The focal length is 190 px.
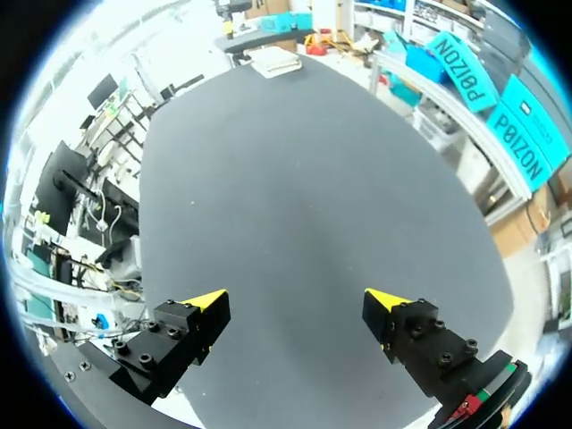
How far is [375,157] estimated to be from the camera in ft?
1.083

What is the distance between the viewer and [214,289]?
0.865ft

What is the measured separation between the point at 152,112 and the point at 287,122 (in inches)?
71.79

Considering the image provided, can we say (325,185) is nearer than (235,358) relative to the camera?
No

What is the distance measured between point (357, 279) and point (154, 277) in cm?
36.0

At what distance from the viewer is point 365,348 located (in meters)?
0.213

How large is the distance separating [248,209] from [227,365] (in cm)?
26.0

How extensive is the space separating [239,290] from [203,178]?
0.773ft

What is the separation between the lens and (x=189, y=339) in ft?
0.199

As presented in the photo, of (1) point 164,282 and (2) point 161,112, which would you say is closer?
(1) point 164,282

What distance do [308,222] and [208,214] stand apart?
178 mm

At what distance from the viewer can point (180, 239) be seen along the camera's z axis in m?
0.300

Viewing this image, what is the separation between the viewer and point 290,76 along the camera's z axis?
1.600 feet

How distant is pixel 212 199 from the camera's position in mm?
325

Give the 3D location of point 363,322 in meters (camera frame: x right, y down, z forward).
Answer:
(0.094, 0.140, 0.228)

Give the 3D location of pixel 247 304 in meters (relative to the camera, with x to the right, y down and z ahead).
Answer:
(-0.071, 0.119, 0.252)

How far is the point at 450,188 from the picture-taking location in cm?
29.3

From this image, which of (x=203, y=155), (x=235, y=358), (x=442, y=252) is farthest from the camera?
(x=203, y=155)

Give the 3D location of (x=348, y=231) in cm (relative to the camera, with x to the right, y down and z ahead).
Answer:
(7.9, 1.3, 28.2)

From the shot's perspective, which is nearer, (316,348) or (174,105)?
(316,348)

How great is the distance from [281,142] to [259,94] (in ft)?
0.792

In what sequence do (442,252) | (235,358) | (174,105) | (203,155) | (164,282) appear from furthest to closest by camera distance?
(174,105) → (203,155) → (164,282) → (442,252) → (235,358)

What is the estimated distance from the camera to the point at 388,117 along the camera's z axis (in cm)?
37.6
